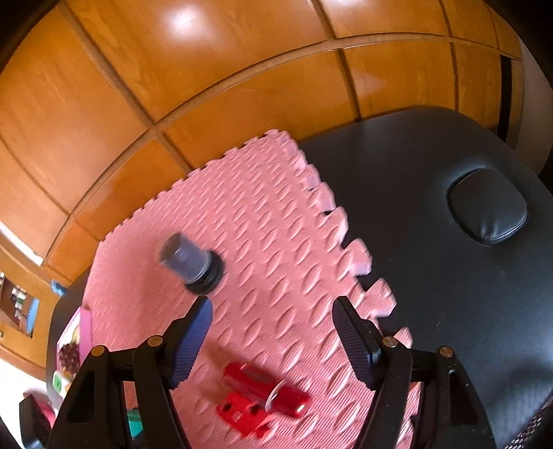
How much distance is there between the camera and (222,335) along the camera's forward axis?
18.8 cm

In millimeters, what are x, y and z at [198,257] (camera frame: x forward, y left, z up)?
(205, 75, -17)

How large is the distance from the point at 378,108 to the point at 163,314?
55.7 centimetres

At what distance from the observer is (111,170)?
14.10 inches

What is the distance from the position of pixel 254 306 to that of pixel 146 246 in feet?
0.84

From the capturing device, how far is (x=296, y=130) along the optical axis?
397 millimetres

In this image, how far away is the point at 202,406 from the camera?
0.488ft

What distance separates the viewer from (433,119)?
0.27 meters

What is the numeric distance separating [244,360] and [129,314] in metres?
0.22

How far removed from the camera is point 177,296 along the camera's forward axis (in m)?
0.24

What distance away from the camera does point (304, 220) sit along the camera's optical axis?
228 millimetres

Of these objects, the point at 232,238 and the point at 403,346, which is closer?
the point at 403,346

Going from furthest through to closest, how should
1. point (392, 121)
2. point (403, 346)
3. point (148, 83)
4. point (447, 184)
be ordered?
1. point (392, 121)
2. point (148, 83)
3. point (447, 184)
4. point (403, 346)

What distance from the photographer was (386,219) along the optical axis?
199 mm

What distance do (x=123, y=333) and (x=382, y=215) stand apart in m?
0.38

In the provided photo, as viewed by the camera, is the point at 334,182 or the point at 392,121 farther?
the point at 392,121

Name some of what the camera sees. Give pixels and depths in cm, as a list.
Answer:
- vial (190,263): 19.8 cm
- black padded table (432,242): 17.7 cm

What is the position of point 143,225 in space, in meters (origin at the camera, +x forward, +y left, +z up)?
(0.385, 0.269, 0.032)
